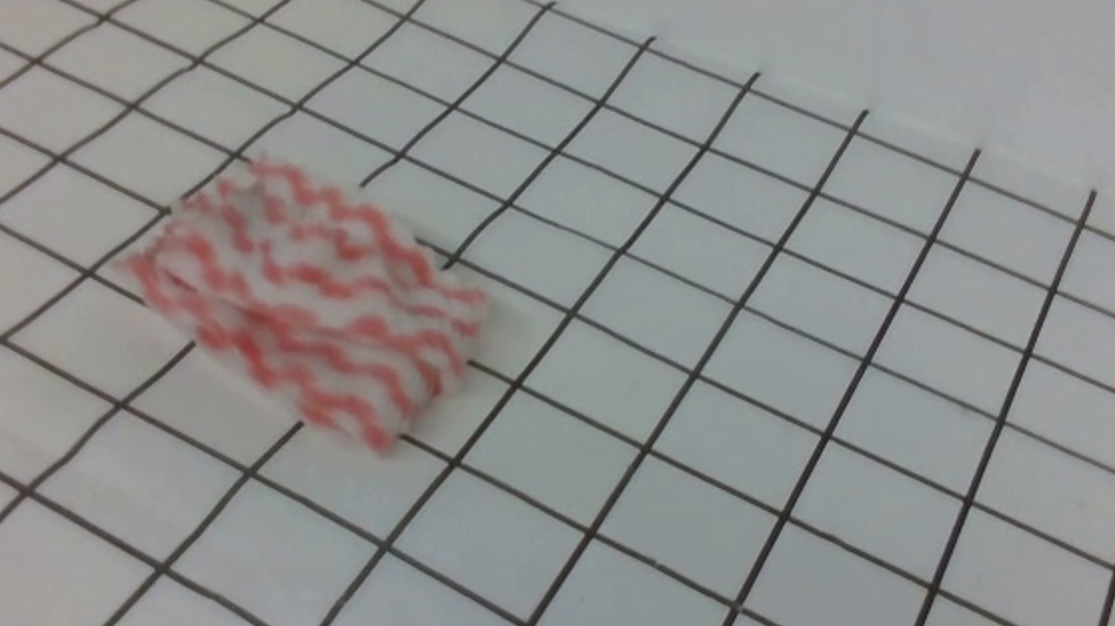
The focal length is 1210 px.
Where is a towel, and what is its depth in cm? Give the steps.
Pixel: (307, 305)
Edges: (187, 200), (448, 392)
Apparent size = sqrt((448 - 187)^2 + (392 - 200)^2) = 324 px
Actual size ≈ 11.0 cm
Distance from the camera = focal length * actual size / apparent size = 1210 * 11.0 / 324 = 41.1 cm
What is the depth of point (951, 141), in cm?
48.6
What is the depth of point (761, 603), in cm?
35.0
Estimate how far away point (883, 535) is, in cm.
37.0
